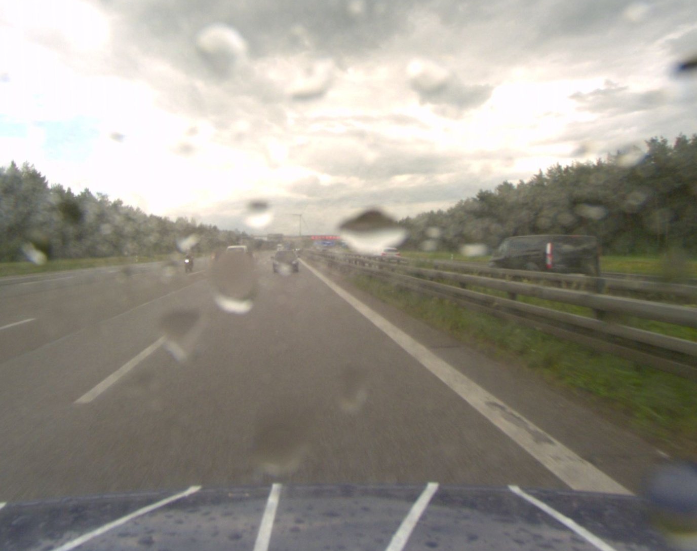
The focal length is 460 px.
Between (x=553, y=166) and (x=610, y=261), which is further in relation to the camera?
(x=553, y=166)

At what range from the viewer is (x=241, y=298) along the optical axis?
48.3ft

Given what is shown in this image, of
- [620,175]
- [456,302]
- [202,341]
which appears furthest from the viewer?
[620,175]

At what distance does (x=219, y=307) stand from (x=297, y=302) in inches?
84.8

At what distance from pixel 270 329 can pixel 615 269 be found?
9.77 m

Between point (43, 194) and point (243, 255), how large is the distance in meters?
39.3

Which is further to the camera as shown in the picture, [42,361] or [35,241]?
[35,241]

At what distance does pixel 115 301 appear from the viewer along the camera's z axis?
14.0 metres

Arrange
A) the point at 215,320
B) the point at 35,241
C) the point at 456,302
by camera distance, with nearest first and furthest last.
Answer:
the point at 456,302 < the point at 215,320 < the point at 35,241

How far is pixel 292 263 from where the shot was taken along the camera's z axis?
31405 mm

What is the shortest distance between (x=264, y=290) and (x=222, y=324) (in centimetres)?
770

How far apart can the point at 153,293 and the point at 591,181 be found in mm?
72346

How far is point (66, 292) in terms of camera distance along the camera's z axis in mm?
17122

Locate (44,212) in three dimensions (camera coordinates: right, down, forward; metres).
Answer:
(-40.04, -8.09, 54.20)

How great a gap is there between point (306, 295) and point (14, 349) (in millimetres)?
8769

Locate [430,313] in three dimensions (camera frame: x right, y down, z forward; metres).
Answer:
(1.52, 0.76, 9.82)

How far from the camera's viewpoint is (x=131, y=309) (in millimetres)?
12028

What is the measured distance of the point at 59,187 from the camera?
64.7 metres

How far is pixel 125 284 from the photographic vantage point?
21178 mm

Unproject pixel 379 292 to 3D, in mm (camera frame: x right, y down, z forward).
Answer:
(724, 510, 14334)

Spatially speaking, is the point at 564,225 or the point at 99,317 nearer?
the point at 99,317

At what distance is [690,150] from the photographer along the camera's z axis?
6092 cm

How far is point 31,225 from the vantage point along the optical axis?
53.4m
